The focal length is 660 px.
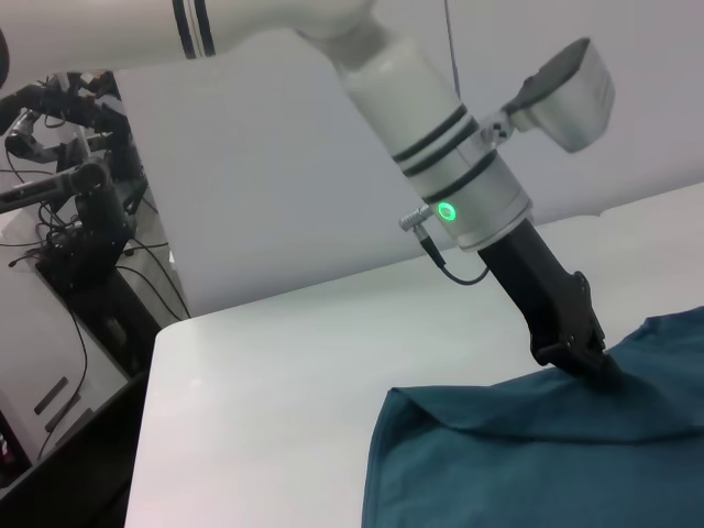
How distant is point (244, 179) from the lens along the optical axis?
0.824 metres

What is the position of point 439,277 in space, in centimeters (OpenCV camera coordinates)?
(9.9, 1.4, 81.1)

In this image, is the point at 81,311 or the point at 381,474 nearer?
the point at 381,474

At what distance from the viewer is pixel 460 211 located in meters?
0.488

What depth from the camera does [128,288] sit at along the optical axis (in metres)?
1.886

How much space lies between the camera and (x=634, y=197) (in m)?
0.926

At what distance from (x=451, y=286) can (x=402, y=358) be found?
6.29 inches

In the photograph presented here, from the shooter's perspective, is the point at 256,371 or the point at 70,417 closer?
the point at 256,371

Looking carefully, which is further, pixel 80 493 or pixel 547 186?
pixel 547 186

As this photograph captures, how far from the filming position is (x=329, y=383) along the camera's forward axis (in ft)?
2.085

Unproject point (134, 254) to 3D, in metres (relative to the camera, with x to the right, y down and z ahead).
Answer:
(-0.642, -0.034, 1.923)

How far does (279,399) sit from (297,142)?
333mm

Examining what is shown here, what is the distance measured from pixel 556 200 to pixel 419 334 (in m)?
0.338

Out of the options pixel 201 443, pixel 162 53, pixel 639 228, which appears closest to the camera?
pixel 162 53

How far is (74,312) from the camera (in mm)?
1764

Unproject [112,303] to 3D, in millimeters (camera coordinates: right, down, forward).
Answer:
(-676, 100, 1846)

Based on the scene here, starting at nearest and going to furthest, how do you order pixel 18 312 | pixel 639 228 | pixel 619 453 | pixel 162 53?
1. pixel 162 53
2. pixel 619 453
3. pixel 639 228
4. pixel 18 312

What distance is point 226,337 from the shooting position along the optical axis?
0.778 m

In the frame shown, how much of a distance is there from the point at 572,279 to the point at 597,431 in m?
0.114

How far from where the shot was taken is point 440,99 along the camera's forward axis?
0.465 meters

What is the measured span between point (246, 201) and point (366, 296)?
7.60 inches

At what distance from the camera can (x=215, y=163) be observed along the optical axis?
811 mm

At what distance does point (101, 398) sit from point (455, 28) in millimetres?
1451
